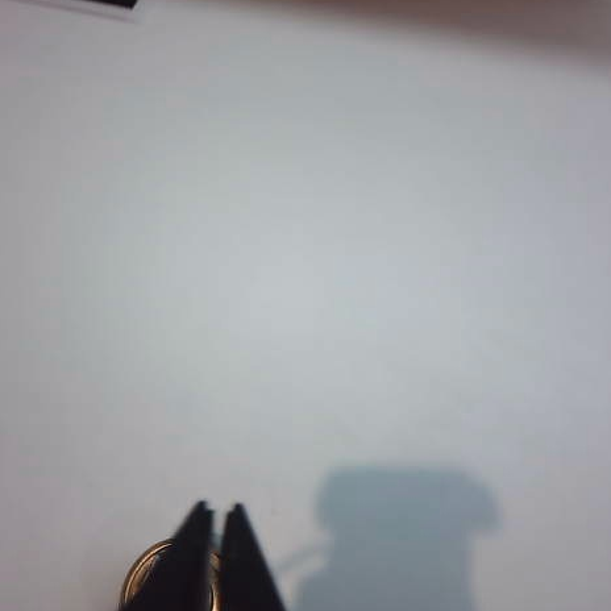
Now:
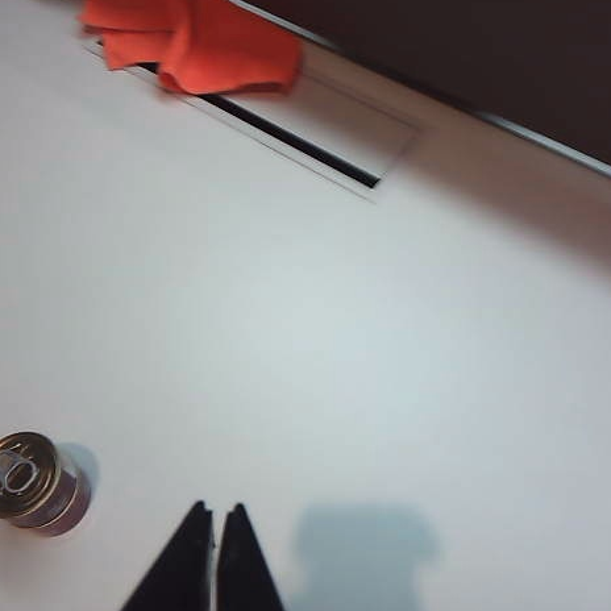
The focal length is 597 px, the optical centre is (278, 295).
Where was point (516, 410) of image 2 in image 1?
[318, 178]
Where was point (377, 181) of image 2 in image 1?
[134, 0]
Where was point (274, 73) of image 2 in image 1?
out of view
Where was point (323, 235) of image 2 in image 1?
[82, 66]
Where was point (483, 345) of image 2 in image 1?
[274, 127]
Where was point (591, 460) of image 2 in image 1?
[403, 203]
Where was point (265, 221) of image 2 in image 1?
[14, 70]
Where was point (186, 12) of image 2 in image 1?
out of view
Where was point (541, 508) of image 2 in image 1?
[358, 263]
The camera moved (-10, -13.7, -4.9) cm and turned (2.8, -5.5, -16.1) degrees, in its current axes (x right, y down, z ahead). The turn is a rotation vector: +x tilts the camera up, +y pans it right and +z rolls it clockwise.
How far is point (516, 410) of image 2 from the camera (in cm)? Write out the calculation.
Match in image 1: (318, 178)
Lens distortion: small
With the camera's turn undone = (318, 178) rotated by (-2.8, 5.5, 16.1) degrees = (402, 230)
Shift in y = 230 - 410 = -180 px
Pixels from centre = 230 - 295 = -65 px
Depth = (focal length * move down - pixels from centre * move ahead) / shift = (597 * (-13.7) - (-65) * (-4.9)) / (-180) = (-8178.9 - 318.5) / (-180) = -8497.4 / (-180) = 47.2 cm
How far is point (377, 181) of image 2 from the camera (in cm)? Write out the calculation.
Match in image 1: (134, 0)
Lens distortion: small
With the camera's turn undone = (134, 0) rotated by (-2.8, 5.5, 16.1) degrees = (275, 19)
Shift in y = 19 - 181 = -162 px
Pixels from centre = 19 - 295 = -276 px
Depth = (focal length * move down - pixels from centre * move ahead) / shift = (597 * (-13.7) - (-276) * (-4.9)) / (-162) = (-8178.9 - 1352.4) / (-162) = -9531.3 / (-162) = 58.8 cm
